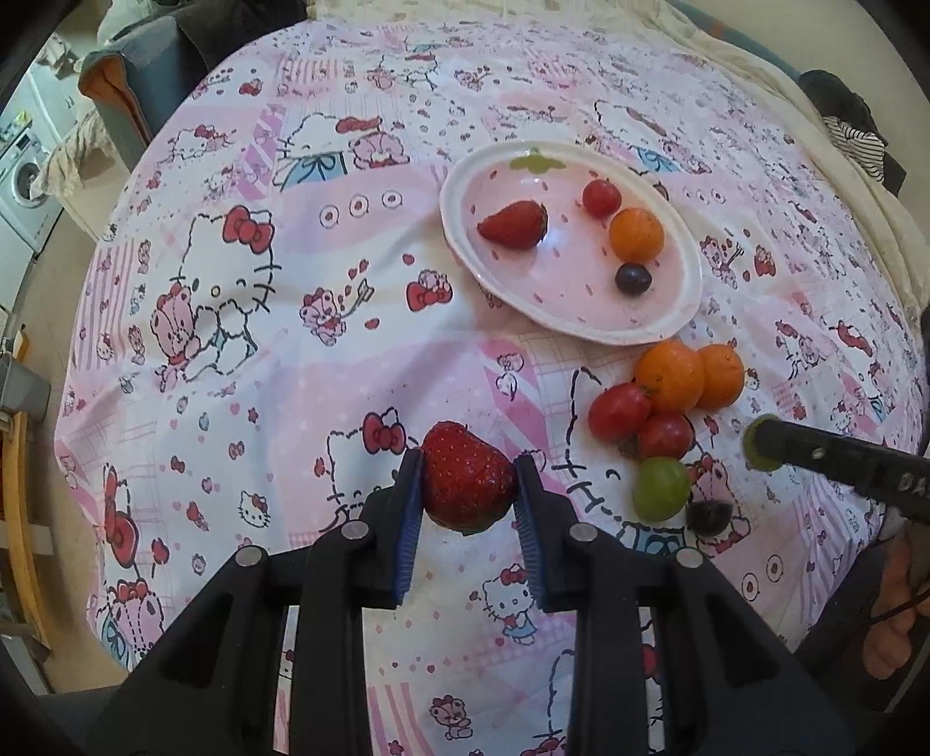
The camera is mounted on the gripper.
> Report the point-to-point distance between the strawberry seen at [469, 481] and the cherry tomato seen at [618, 413]. Round it.
4 inches.
> Compare the strawberry seen at [469, 481] with the dark grape seen at [631, 279]: which one is closer to the camera?
The strawberry.
> How far does the pink cartoon-print bedsheet seen at [279, 321] sit from the dark grape seen at [631, 279]? Round it.
9 inches.
